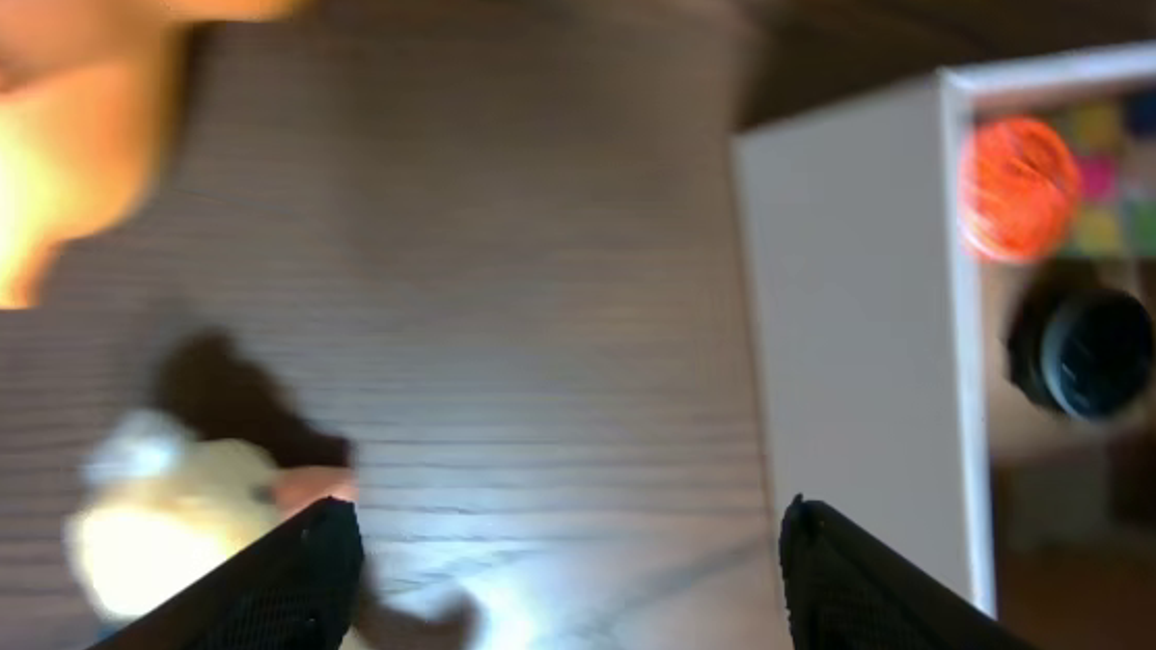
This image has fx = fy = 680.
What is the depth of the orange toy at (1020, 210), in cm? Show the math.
True size ~ 5.2 cm
Edges: (1020, 119), (1020, 260)
Apparent size = 260 - 119 = 141 px
Distance = focal length * true size / apparent size = 680 * 5.2 / 141 = 25.1 cm
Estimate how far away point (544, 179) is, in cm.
22.8
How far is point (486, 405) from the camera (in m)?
0.23
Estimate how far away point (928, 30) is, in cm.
25.7
